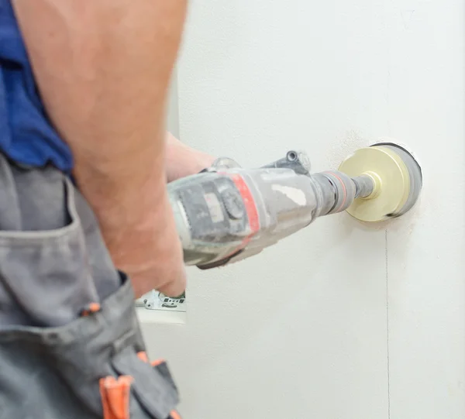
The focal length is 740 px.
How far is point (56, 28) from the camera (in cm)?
39.2
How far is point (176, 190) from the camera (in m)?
0.546
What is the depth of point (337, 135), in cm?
78.1
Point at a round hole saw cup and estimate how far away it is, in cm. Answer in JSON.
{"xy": [385, 181], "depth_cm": 75.6}
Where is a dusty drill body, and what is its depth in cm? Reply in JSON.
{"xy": [255, 207], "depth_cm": 56.9}
